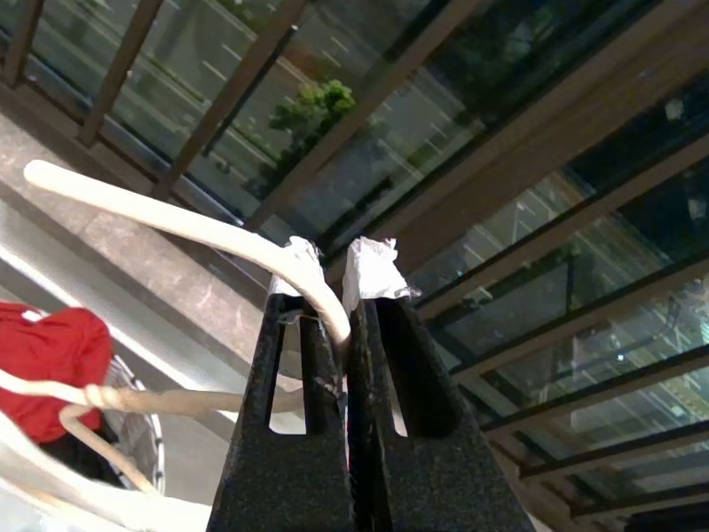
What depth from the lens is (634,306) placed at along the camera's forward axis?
72.4cm

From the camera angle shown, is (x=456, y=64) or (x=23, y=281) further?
(x=23, y=281)

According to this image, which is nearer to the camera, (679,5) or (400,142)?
(679,5)

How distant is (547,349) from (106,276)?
0.636 m

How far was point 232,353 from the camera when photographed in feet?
2.752

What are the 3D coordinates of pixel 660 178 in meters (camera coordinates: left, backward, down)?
(-0.302, -0.610, -0.087)

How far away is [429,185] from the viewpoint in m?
0.682

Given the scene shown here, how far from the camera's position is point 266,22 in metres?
0.614

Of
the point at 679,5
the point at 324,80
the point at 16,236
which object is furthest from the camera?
the point at 16,236

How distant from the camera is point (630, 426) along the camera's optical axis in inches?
34.68

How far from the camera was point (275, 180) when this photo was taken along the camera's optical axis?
768 millimetres

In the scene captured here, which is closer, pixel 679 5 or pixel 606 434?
pixel 679 5

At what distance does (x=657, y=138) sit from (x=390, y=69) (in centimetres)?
26.9

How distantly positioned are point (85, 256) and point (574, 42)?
2.170 feet

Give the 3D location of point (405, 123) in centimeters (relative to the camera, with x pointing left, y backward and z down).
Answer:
(-5.6, -66.6, -16.2)

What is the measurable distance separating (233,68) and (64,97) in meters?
0.283

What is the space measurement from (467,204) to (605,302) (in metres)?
0.211

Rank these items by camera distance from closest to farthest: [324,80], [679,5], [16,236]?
[679,5], [324,80], [16,236]

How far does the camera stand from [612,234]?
68.0cm

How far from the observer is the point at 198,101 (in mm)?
713

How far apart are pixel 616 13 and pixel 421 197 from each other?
256 millimetres

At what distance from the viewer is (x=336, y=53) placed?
0.628 m

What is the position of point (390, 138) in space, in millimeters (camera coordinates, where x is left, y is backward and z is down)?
(-40, -683, -149)
